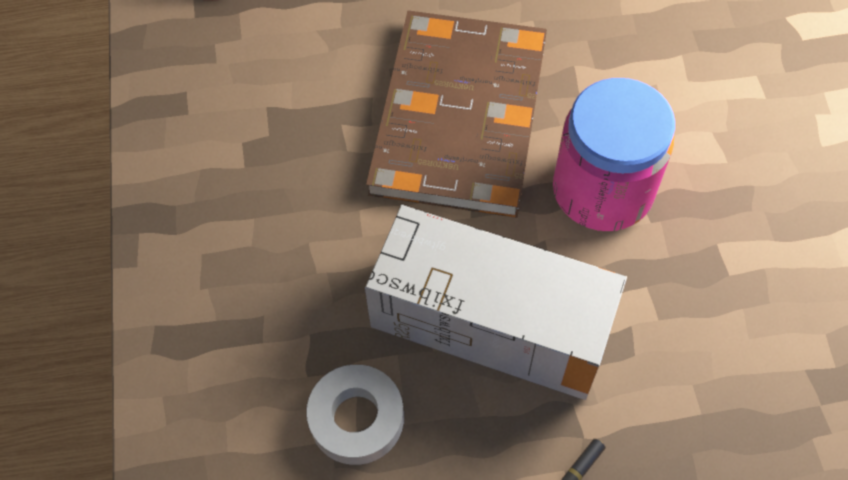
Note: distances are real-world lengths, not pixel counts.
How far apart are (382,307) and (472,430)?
0.106 m

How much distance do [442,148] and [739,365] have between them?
0.272m

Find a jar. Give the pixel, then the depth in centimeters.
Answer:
(613, 153), 70.8 centimeters

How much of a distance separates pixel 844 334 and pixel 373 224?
353 mm

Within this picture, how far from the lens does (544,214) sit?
79.9 cm

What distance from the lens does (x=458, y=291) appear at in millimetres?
694

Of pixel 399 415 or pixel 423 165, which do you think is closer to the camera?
pixel 399 415

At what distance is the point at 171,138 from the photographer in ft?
2.739

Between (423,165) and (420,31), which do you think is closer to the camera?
(423,165)

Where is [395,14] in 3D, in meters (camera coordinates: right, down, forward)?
(-0.024, -0.192, 0.890)

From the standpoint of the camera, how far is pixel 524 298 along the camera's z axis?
2.266 feet

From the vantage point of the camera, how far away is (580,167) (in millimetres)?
727

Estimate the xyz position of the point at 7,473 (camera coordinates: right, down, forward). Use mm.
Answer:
(-668, 375, 1674)

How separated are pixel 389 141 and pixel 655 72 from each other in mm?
231

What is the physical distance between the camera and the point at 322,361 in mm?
746

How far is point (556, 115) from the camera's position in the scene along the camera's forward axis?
840 millimetres

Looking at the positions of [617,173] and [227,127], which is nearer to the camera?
[617,173]

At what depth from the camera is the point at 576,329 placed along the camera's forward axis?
680 mm
